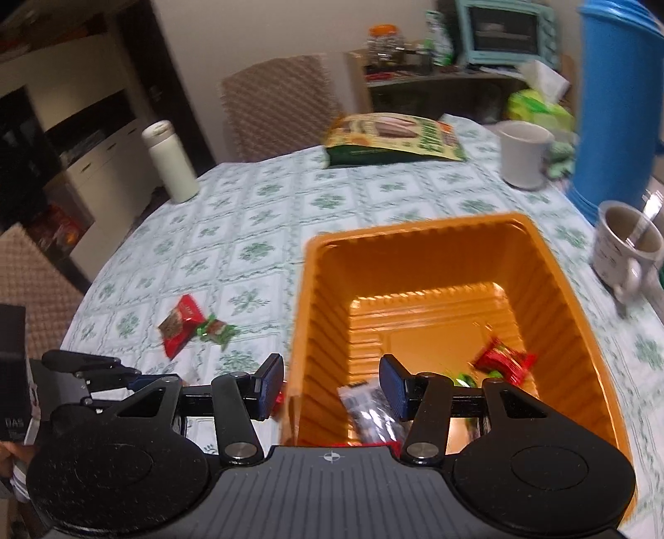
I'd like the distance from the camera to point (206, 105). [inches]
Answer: 46.5 in
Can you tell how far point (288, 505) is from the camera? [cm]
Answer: 4.2 cm
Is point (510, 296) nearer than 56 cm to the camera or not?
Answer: yes
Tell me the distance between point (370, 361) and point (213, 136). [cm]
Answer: 144.4 cm
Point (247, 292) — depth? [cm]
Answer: 35.4 cm
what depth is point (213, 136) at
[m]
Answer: 1.300 m
